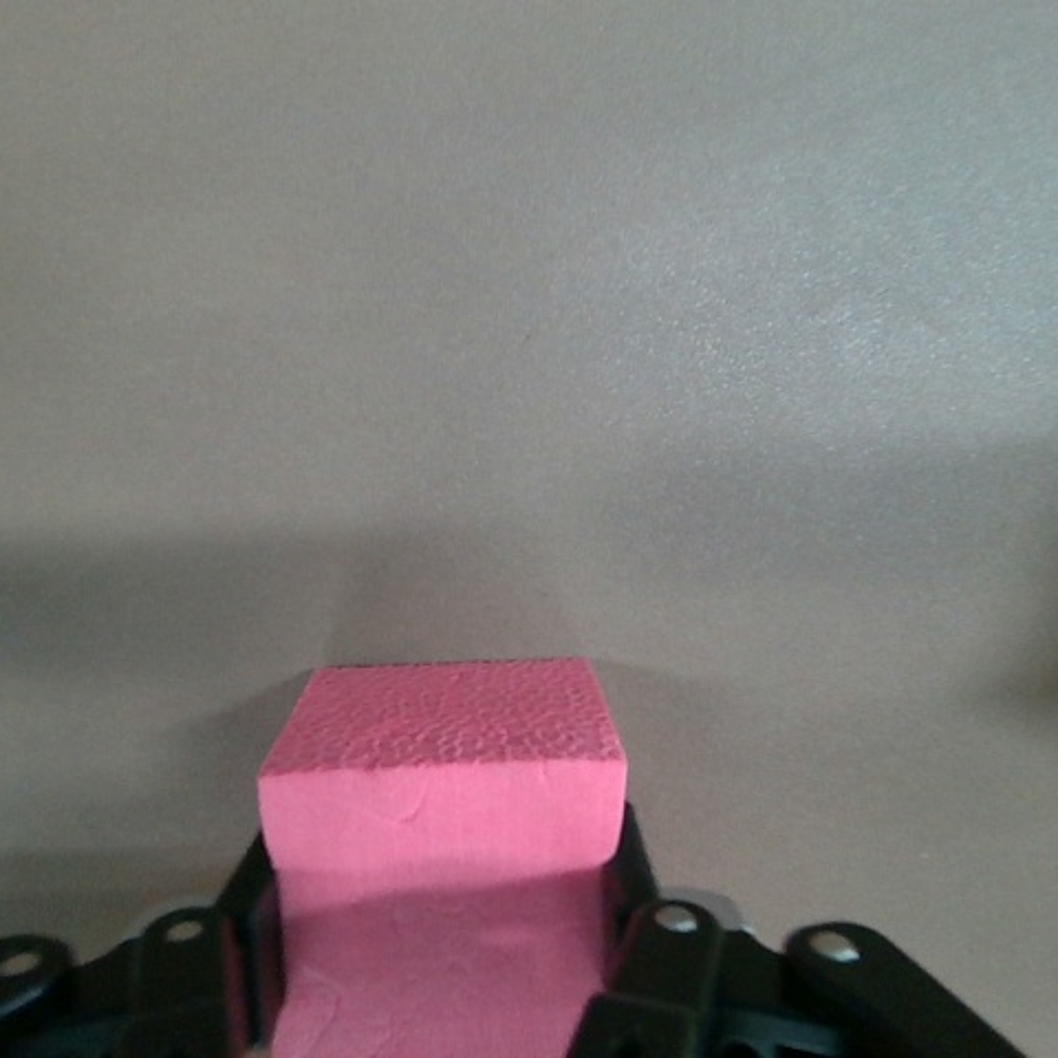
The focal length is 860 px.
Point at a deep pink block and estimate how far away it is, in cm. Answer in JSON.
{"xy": [441, 803], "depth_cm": 12.7}
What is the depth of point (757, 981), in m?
0.108
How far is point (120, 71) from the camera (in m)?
0.176
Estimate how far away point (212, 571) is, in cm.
18.6
